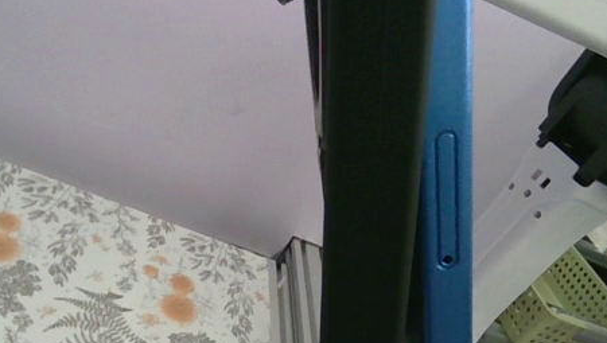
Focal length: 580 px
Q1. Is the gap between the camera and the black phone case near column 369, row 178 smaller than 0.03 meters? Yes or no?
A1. no

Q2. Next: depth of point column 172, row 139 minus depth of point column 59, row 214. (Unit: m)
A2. 0.11 meters

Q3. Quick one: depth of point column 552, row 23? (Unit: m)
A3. 0.33 meters

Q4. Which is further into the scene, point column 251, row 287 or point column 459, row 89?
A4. point column 251, row 287

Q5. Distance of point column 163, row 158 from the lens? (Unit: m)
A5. 0.76 meters

